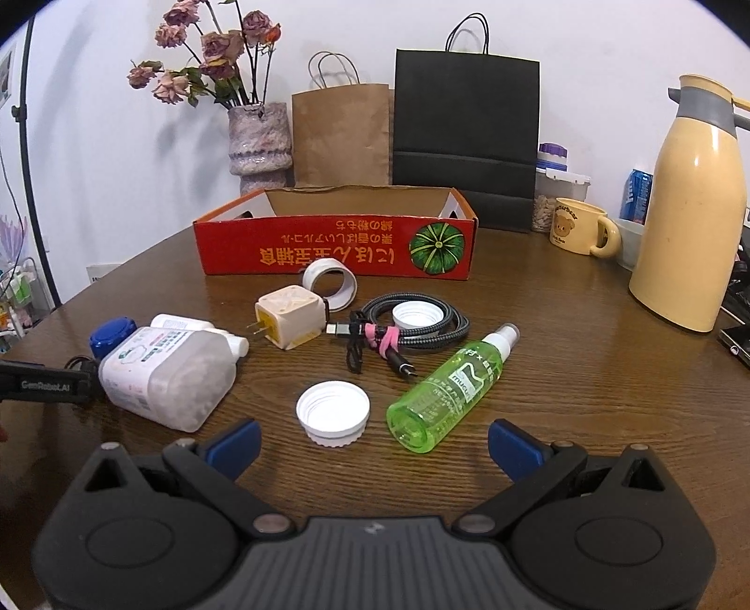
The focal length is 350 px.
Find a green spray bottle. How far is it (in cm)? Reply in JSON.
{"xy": [449, 384], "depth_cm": 18.1}
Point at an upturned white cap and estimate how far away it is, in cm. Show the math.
Position in the image: (333, 411)
Edges: (296, 414), (370, 414)
Size in pixels = 370 - 296 = 74 px
True size ≈ 4.0 cm
Distance = focal length × true size / size in pixels = 350 × 4.0 / 74 = 18.9 cm
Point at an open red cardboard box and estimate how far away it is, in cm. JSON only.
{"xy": [338, 248], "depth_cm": 36.0}
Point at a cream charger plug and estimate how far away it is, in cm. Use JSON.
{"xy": [291, 319], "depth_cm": 25.2}
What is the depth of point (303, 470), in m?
0.170
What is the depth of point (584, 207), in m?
0.499
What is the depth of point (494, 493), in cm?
15.5
